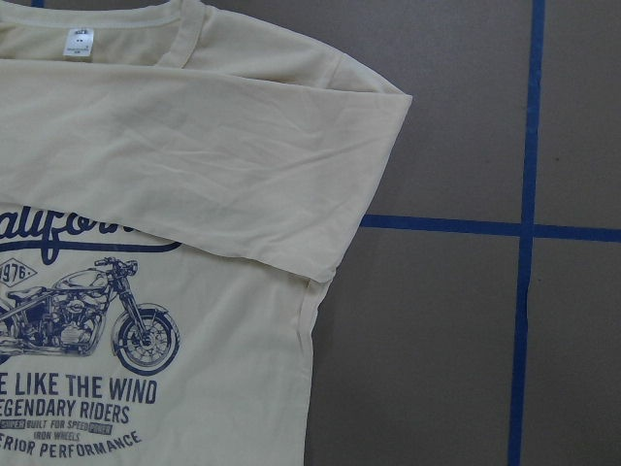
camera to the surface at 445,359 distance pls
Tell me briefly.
In camera coordinates, the surface at 445,359 has a depth of 13.7 inches.
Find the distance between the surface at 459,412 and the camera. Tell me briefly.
Along the camera's viewing axis, the surface at 459,412 is 13.7 inches out.
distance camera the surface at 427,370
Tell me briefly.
The depth of the surface at 427,370 is 13.7 inches.
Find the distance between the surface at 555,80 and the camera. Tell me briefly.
From the lens, the surface at 555,80 is about 14.0 inches away.
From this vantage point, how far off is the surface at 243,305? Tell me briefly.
The surface at 243,305 appears at a camera distance of 13.6 inches.
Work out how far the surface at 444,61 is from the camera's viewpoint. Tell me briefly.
The distance between the lens and the surface at 444,61 is 14.0 inches.
